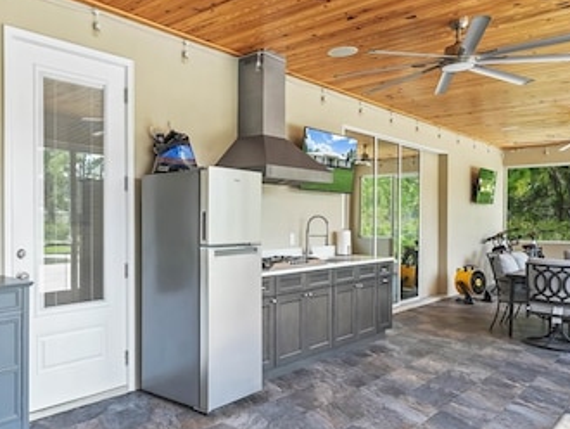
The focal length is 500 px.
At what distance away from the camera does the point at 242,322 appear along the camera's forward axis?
3.63 m

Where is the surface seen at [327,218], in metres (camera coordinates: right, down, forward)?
(0.44, 0.05, 5.98)

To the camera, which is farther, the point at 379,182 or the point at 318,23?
the point at 379,182

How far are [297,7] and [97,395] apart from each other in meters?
3.18

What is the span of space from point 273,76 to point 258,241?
1.80 metres

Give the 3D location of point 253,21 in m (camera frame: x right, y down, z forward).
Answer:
(-0.27, -1.51, 3.96)

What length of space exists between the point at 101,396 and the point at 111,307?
653 millimetres

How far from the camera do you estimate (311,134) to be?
17.9ft

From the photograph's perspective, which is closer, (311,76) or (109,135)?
(109,135)

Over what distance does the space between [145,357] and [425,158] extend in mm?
6202

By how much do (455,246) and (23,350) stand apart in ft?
25.8

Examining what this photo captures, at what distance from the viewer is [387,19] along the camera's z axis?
13.6ft

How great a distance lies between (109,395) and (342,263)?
255 cm

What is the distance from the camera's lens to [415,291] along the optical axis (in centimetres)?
815

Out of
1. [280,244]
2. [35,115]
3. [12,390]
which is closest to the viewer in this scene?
[12,390]

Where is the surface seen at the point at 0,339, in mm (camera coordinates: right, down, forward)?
(-1517, 674, 2411)

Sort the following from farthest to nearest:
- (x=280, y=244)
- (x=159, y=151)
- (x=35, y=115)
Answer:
(x=280, y=244), (x=159, y=151), (x=35, y=115)

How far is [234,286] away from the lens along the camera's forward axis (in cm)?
354

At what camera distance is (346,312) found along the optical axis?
16.8ft

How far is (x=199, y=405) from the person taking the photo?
11.0 feet

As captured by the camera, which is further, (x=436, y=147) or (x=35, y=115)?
(x=436, y=147)

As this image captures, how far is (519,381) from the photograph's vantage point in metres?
4.55

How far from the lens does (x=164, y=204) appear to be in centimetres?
352
